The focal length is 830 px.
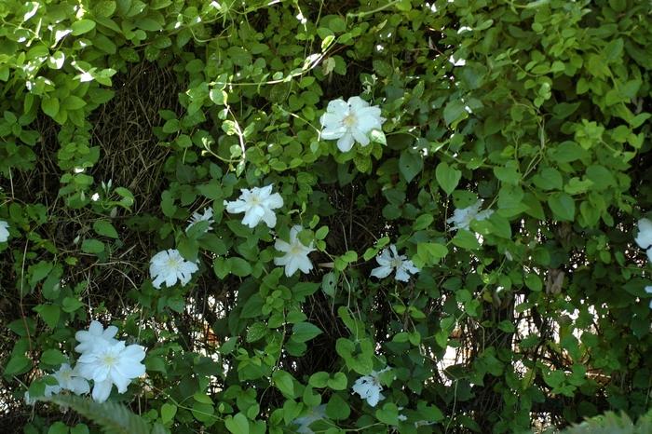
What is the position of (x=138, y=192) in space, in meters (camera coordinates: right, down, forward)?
(-0.51, -0.07, 2.26)

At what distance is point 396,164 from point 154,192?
67 centimetres

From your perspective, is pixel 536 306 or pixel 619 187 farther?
pixel 536 306

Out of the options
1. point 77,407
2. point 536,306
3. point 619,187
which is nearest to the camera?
point 77,407

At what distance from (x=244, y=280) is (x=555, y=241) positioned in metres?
0.85

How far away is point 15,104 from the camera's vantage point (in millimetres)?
2080

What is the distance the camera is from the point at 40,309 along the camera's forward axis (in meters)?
2.08

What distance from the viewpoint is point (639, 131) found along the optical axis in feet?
7.00

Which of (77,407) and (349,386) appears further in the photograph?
(349,386)

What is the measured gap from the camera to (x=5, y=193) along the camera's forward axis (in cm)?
217

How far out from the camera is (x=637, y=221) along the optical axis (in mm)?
2184

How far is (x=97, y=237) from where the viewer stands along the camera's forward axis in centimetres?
224

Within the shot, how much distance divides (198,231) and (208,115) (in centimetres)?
36

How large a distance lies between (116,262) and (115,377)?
333 mm

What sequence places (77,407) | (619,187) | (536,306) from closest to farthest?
1. (77,407)
2. (619,187)
3. (536,306)

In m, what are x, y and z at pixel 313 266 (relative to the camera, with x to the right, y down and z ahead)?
(-0.03, 0.14, 2.30)

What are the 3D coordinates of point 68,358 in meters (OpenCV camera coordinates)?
(-0.67, 0.37, 2.16)

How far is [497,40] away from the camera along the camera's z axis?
1999 millimetres

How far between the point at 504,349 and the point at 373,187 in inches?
23.4

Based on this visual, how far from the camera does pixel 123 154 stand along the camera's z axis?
2258 mm

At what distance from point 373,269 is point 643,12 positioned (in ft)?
3.09

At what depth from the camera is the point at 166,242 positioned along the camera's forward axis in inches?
87.1

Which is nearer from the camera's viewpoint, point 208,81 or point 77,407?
point 77,407
